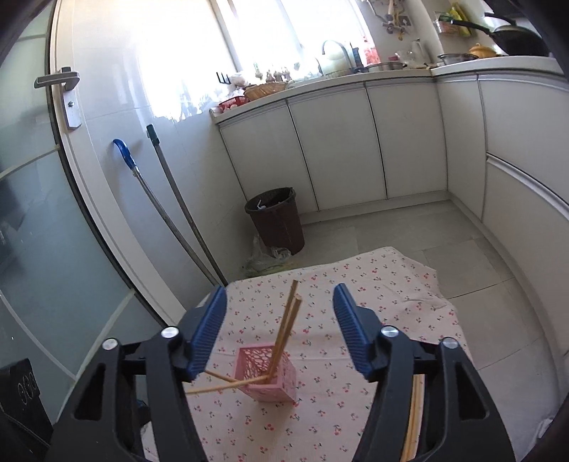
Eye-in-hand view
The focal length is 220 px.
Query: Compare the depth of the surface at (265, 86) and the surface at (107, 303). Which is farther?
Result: surface at (265, 86)
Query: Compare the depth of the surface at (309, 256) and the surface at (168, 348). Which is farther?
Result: surface at (309, 256)
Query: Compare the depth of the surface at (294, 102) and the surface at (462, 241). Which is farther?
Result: surface at (294, 102)
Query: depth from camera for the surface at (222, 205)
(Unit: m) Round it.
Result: 1.04
